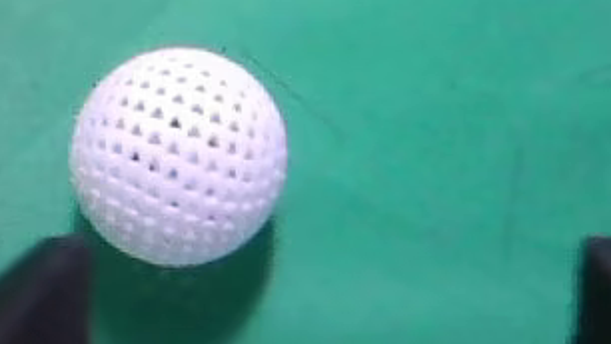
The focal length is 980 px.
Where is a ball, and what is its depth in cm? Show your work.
Pixel: (178, 147)
Edges: (70, 158), (286, 158)
Size in the image = 286 − 70 = 216 px
Real size ≈ 3.8 cm
Depth = focal length × real size / size in the image = 980 × 3.8 / 216 = 17.2 cm
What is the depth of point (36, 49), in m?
0.206
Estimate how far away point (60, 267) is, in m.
0.105
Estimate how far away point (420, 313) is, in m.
0.208
